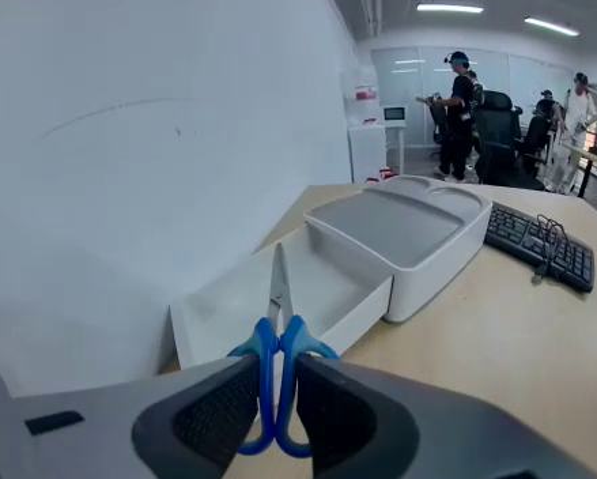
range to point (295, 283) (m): 0.290
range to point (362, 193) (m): 0.357
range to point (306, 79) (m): 0.714
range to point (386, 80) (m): 3.602
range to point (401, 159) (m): 2.527
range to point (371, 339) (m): 0.211
